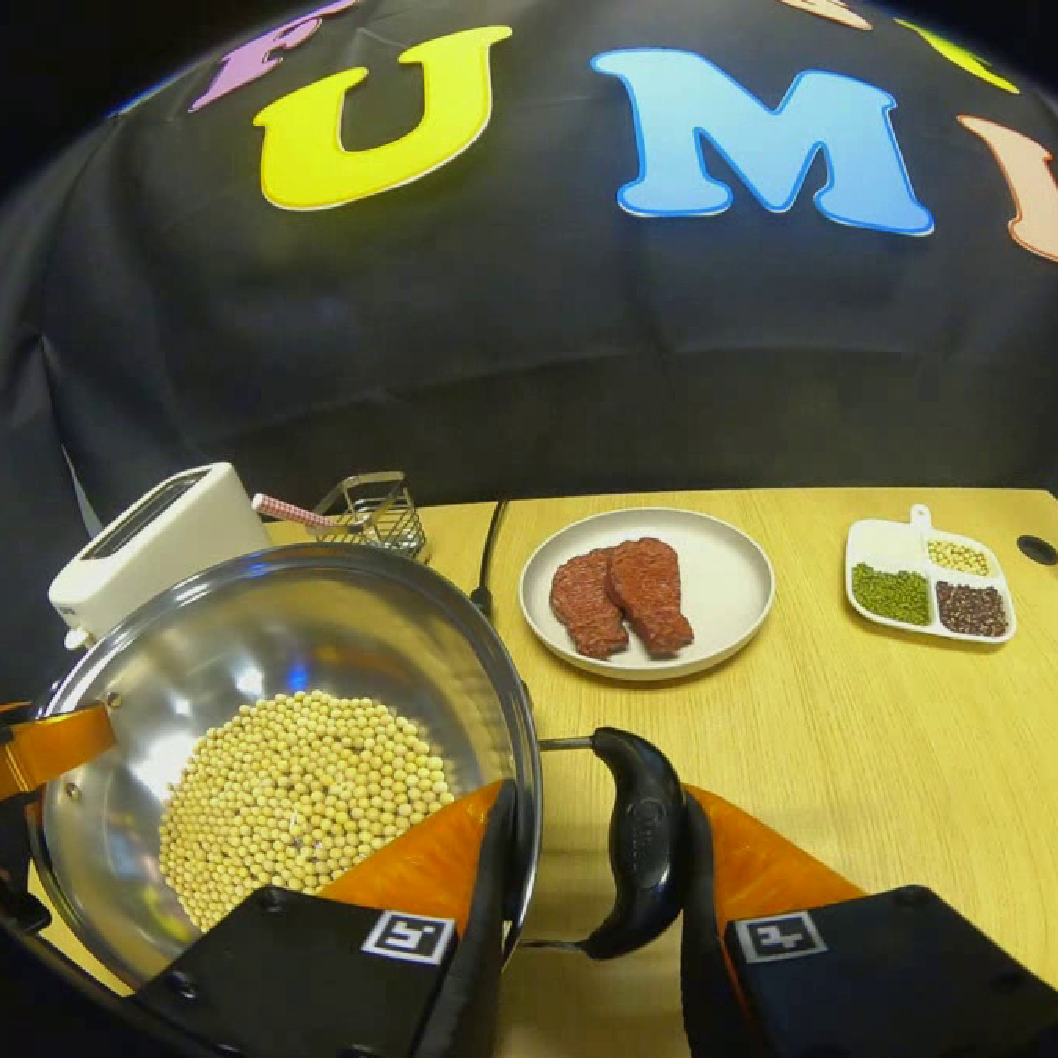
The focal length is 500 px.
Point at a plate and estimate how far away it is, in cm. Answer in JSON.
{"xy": [722, 562], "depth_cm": 44.9}
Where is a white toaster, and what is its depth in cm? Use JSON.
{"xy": [192, 528], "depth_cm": 33.3}
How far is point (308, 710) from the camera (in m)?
0.211
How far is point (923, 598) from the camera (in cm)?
36.6
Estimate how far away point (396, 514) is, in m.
0.523
